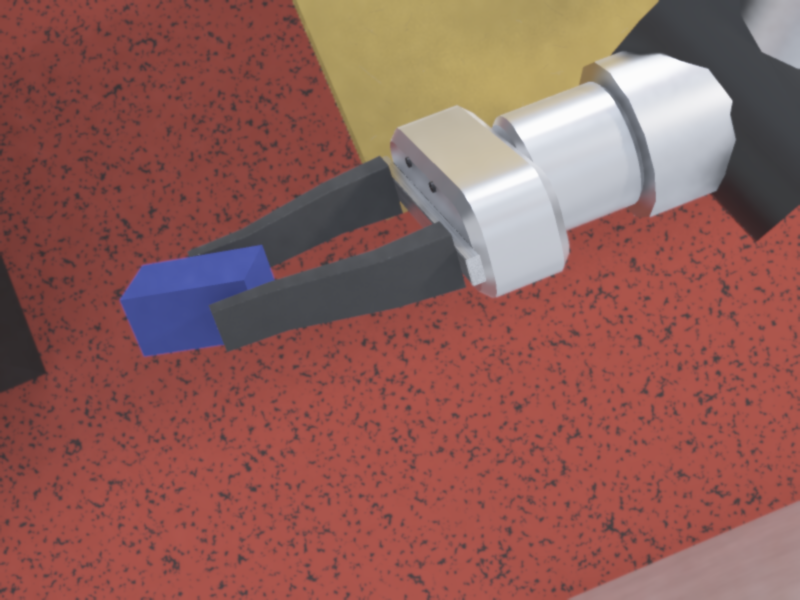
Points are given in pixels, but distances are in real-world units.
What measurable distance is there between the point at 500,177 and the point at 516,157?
1.6 centimetres

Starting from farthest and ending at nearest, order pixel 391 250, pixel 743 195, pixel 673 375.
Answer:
pixel 673 375, pixel 743 195, pixel 391 250

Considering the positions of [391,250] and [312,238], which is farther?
[312,238]

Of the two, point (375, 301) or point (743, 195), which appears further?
point (743, 195)

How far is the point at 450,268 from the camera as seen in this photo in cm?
52.6

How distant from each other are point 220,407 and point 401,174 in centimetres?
93.4

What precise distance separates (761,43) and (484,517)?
0.980 meters

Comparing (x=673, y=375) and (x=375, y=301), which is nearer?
(x=375, y=301)

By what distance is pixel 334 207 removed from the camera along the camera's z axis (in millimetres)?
597

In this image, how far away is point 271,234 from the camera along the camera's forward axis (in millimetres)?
586

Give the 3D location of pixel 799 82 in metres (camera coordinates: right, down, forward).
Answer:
(0.165, -0.090, 0.546)

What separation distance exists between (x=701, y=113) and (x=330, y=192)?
16.5 cm

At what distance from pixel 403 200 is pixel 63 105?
1.050 meters

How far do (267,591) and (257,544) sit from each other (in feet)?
0.173

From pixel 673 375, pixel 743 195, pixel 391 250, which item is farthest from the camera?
pixel 673 375

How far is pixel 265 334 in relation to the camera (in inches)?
20.99

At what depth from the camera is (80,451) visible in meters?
1.498

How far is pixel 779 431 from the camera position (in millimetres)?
1456

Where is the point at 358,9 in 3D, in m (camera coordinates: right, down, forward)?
(-0.023, -0.162, 0.737)

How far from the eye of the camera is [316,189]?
0.600 metres

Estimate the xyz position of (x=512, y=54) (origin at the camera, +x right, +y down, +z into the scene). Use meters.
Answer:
(0.062, -0.135, 0.729)

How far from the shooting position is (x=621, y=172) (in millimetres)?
558

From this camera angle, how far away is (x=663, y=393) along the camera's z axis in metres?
1.469
